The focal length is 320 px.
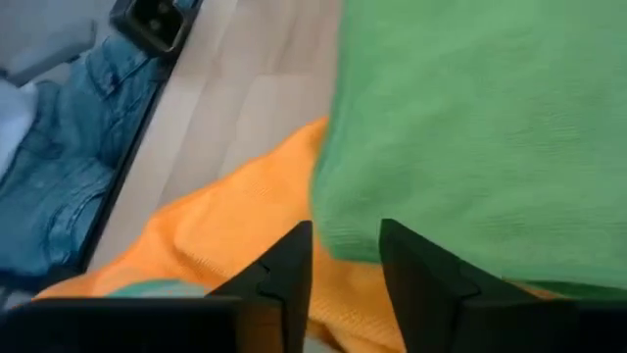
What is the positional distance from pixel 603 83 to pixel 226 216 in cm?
20.1

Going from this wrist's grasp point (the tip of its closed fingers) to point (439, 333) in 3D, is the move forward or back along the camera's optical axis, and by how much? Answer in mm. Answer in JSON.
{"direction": "back", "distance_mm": 43}

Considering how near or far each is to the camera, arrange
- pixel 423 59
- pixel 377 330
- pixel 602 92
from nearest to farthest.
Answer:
pixel 377 330
pixel 602 92
pixel 423 59

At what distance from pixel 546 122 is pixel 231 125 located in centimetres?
18.7

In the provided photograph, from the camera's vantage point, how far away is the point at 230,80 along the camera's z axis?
247mm

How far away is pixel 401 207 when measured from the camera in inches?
5.51

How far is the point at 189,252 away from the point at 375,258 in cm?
11.3

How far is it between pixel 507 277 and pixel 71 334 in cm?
13.2

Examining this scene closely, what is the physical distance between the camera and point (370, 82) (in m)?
0.176

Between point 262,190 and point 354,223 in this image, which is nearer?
point 354,223

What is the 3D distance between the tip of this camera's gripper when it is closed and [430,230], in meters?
0.047

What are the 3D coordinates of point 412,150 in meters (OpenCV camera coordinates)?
(0.046, -0.013, 0.149)

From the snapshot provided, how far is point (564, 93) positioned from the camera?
5.63 inches

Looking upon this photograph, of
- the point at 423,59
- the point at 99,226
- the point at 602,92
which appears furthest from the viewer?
the point at 99,226

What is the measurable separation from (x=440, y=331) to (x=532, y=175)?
10.0cm

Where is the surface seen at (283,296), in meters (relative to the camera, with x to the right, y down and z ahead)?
(-0.006, 0.022, 0.059)

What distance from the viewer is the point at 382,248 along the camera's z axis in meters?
0.102

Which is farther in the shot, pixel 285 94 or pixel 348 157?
pixel 285 94

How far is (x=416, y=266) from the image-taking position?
0.075 meters

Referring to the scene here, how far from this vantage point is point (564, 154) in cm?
13.2

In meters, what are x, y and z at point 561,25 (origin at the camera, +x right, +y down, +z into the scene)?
(0.126, -0.078, 0.160)

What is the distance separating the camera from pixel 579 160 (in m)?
0.130

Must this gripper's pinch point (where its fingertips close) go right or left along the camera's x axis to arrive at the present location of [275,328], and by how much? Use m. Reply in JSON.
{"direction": "left", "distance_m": 0.017}

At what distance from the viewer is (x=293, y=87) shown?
0.721ft

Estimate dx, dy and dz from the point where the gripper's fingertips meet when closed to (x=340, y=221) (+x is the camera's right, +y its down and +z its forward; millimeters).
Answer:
(0, 0, 27)

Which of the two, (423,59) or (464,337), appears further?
(423,59)

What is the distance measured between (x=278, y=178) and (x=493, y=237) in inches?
4.50
